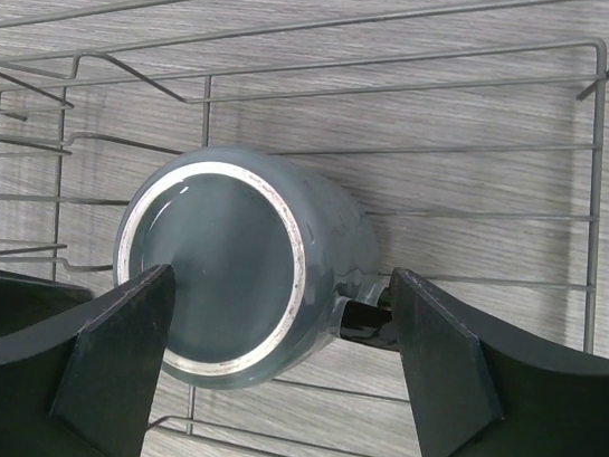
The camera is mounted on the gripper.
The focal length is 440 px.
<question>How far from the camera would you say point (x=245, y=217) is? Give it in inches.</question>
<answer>5.6 inches</answer>
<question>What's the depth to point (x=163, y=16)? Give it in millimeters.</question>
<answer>279 millimeters</answer>
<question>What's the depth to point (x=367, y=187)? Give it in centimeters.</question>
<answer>23.9 centimeters</answer>
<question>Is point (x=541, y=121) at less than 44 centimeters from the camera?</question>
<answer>yes</answer>
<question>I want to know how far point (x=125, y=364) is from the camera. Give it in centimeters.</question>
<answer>10.4 centimeters</answer>
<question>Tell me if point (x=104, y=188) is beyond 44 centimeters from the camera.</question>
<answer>no</answer>
